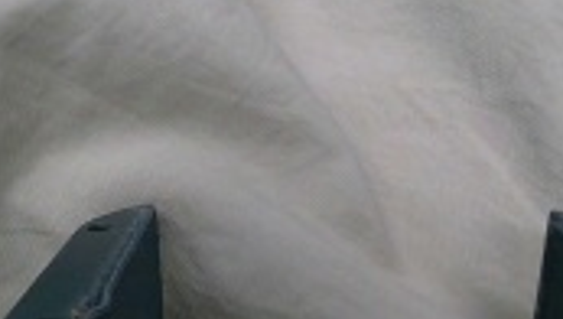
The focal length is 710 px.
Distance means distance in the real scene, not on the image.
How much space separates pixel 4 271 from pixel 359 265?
0.06 metres

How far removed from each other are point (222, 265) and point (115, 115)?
0.04m

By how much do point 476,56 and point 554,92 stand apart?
1.8 cm

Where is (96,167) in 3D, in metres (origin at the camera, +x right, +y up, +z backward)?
(-0.035, -0.002, -0.134)

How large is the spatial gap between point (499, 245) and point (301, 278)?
0.04 meters

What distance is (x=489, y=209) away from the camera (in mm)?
127

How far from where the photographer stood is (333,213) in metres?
0.13

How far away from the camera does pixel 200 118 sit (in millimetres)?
138

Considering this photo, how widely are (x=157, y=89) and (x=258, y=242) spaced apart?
0.04 metres

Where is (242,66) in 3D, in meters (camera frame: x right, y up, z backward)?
(-0.008, 0.018, -0.142)

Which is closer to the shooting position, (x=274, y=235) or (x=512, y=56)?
(x=274, y=235)

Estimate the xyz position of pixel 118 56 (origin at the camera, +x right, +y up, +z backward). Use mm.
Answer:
(-32, 20, -142)

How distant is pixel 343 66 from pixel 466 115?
0.03 meters

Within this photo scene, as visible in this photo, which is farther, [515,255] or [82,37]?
[82,37]

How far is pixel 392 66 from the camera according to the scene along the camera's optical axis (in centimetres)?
15.3

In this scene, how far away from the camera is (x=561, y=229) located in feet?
0.31

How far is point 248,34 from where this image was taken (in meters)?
0.15

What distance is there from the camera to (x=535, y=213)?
0.415 ft

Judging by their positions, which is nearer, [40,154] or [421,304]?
[421,304]

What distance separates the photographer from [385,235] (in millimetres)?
126

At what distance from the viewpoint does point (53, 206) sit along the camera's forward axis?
13.1cm
